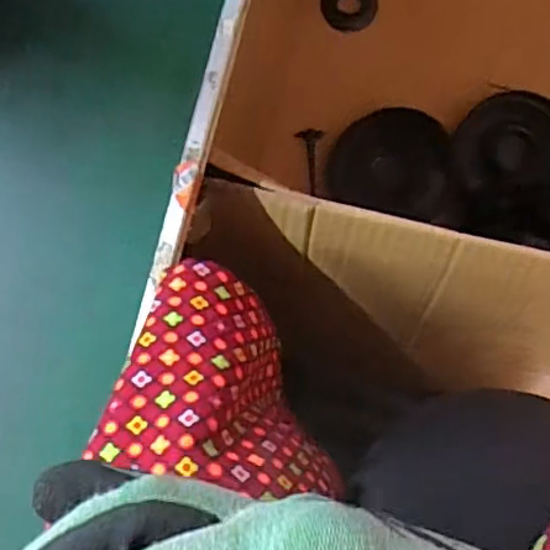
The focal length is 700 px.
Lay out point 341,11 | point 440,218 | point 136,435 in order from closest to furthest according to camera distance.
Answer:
point 136,435, point 440,218, point 341,11

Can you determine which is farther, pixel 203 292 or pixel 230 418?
pixel 203 292

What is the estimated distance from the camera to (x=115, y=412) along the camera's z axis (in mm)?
302

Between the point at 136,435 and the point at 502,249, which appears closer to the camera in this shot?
the point at 136,435

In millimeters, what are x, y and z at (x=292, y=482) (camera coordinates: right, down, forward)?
(7, 89, 298)

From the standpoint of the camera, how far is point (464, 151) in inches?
28.18

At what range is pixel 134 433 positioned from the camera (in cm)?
29.4

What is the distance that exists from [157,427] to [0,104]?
20.8 centimetres

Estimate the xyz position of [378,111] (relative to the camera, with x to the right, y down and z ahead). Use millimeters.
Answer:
(109, -171, 744)

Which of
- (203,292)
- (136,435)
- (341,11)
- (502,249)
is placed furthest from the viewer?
(341,11)

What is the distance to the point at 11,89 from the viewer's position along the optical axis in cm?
38.9

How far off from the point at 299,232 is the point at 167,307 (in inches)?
4.53

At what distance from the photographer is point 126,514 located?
0.590ft

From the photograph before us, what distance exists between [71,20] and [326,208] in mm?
173

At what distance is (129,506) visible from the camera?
7.11 inches

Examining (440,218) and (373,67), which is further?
(373,67)

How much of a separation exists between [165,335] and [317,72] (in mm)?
519

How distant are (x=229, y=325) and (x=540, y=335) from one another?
0.232 m

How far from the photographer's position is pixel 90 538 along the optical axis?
0.582 ft

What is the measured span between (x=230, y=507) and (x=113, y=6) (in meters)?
0.306

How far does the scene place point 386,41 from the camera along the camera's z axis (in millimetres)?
782

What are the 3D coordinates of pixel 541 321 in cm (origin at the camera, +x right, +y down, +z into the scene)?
(17.0, 3.0, 44.2)

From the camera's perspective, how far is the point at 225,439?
299 millimetres
